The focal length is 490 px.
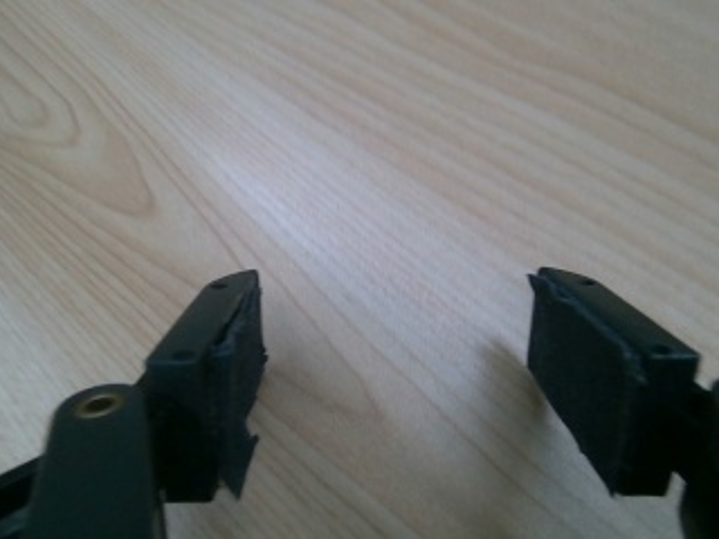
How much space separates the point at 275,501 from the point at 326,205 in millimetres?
75

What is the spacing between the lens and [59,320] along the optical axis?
0.377 ft

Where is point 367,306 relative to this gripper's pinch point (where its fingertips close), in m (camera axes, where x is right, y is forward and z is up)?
(-0.006, 0.008, -0.003)

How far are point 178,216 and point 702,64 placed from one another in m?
0.183

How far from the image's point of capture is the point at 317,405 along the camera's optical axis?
0.352 feet

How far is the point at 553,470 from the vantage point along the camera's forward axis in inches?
4.06

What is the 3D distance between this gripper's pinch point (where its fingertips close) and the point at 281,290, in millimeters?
29

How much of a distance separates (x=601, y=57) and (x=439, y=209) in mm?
93

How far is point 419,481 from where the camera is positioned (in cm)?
10.0

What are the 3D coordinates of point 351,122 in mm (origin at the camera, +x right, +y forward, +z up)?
(-2, 151, 46)

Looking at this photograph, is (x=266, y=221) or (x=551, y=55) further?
(x=551, y=55)

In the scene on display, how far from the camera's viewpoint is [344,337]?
0.379 feet

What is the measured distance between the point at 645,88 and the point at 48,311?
0.629 ft

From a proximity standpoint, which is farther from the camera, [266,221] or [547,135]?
[547,135]

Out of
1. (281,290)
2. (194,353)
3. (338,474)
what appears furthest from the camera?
(281,290)

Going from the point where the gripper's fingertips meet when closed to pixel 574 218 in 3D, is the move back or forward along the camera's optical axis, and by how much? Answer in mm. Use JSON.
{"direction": "forward", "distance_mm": 24}

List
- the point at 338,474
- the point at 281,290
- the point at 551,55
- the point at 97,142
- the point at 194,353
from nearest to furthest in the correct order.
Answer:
the point at 194,353 < the point at 338,474 < the point at 281,290 < the point at 97,142 < the point at 551,55

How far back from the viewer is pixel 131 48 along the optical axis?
16.4cm

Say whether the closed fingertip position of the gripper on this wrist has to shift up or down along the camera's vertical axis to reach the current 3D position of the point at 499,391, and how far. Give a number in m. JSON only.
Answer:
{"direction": "down", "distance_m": 0.021}

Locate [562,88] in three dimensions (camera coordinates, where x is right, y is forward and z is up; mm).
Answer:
(68, 163, 61)

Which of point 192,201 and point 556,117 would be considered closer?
point 192,201

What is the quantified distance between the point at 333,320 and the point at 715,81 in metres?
0.157

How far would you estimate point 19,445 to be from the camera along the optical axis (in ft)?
0.332

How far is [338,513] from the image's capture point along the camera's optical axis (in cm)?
9.7

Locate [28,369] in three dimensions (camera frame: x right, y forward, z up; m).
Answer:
(-0.075, 0.109, -0.023)

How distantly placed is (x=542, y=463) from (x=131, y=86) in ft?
0.520

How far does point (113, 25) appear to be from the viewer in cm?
17.0
